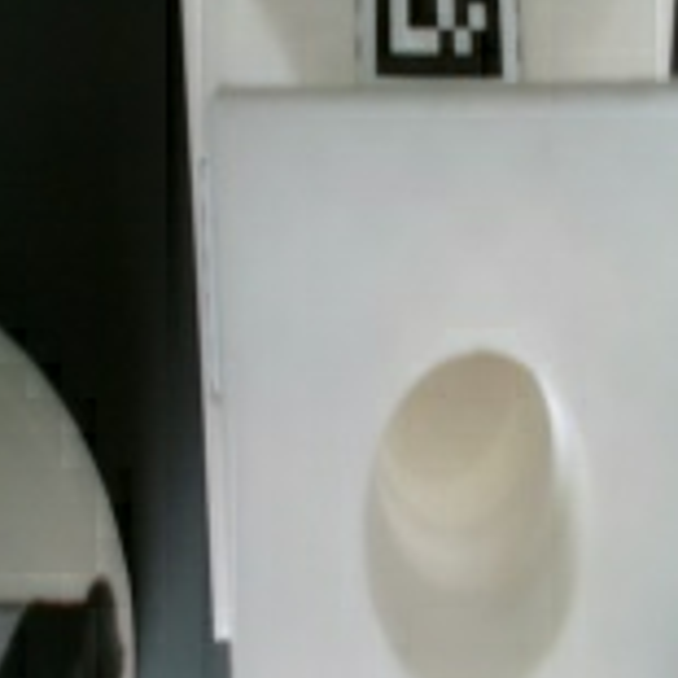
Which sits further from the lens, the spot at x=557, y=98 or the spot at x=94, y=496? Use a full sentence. Comparing the spot at x=94, y=496 with the spot at x=557, y=98, the object at greater depth is the spot at x=94, y=496.
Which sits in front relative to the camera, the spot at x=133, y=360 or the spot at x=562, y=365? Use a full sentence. Of the spot at x=133, y=360 and the spot at x=562, y=365, the shallower in depth is the spot at x=562, y=365.
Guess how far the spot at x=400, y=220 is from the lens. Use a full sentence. The camera's distance to the spot at x=400, y=220 comes out to 7.2 cm.
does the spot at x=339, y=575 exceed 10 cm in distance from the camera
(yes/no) no
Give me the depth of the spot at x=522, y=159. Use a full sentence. Measured from the camera, the spot at x=522, y=159 is 7.0 cm away.
